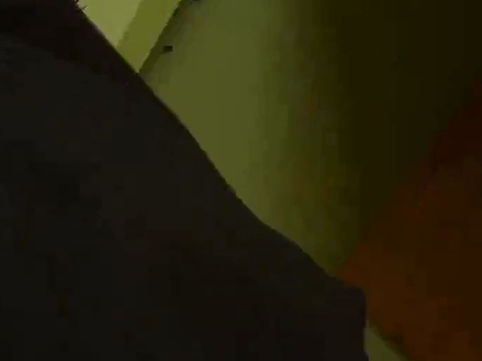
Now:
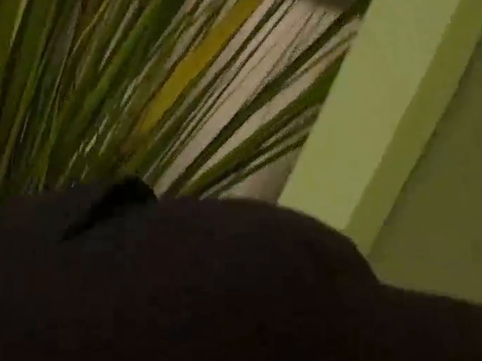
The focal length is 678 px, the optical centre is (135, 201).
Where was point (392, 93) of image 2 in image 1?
out of view
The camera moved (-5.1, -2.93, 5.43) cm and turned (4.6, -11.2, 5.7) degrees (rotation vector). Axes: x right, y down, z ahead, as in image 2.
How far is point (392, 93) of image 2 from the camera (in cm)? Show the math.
Match in image 1: out of view, so can't triangulate
Depth by eye ≈ 26.8 cm
